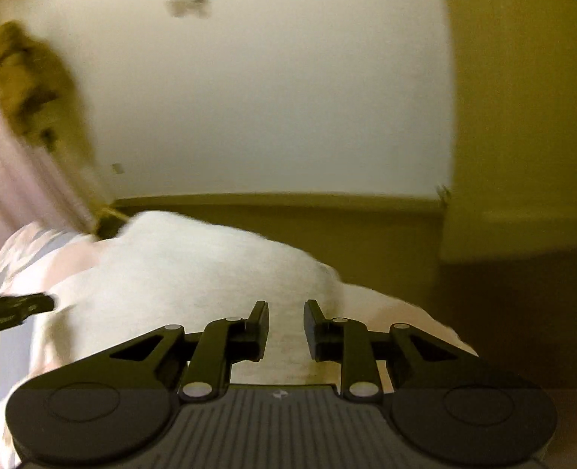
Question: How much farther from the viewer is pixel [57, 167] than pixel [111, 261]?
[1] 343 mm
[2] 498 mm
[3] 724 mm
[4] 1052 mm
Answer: 4

